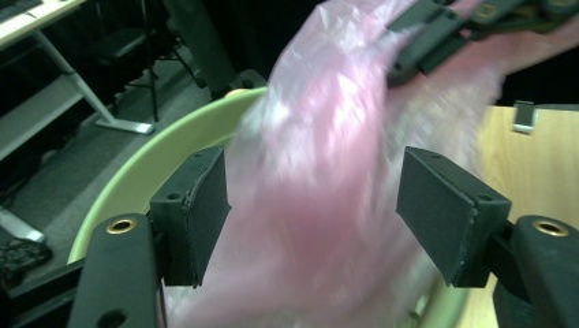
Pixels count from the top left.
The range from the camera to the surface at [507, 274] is 66 mm.
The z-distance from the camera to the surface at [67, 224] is 1410 mm.
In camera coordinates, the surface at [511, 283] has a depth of 65 mm.
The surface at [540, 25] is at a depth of 112 mm.
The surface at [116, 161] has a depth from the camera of 1661 mm.
